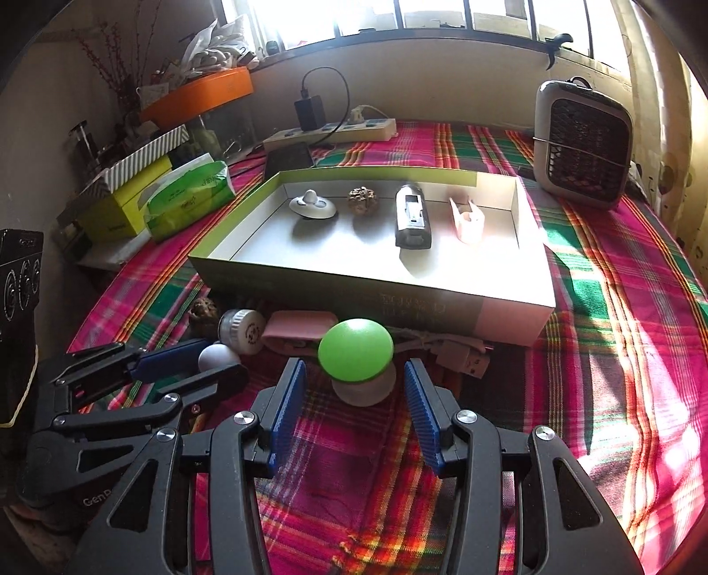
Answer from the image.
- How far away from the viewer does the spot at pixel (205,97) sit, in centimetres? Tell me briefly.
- 37.5 cm from the camera.
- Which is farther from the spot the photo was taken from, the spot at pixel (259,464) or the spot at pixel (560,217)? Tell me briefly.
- Looks like the spot at pixel (560,217).
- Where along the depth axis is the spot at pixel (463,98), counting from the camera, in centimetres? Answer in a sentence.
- The depth is 41.4 cm.
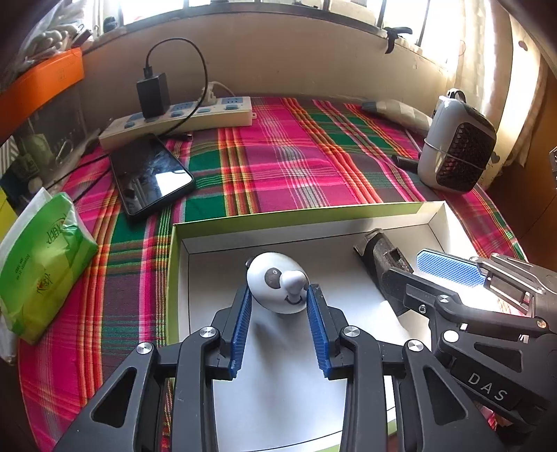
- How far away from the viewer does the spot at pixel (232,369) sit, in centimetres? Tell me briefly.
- 6.6 cm from the camera.
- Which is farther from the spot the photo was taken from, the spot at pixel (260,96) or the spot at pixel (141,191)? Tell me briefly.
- Looks like the spot at pixel (260,96).
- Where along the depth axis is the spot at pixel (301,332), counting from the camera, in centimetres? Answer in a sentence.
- The depth is 12.7 cm.
